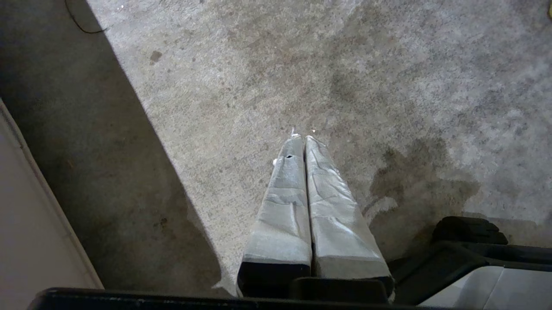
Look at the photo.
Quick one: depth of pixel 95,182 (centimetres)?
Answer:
55.8 centimetres
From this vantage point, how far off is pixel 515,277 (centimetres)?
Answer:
31.2 centimetres
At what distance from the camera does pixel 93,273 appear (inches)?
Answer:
16.9 inches
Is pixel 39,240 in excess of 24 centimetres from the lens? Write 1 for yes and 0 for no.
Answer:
1
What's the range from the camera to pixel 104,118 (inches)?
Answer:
21.6 inches
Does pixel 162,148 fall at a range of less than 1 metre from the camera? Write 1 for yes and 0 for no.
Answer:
1
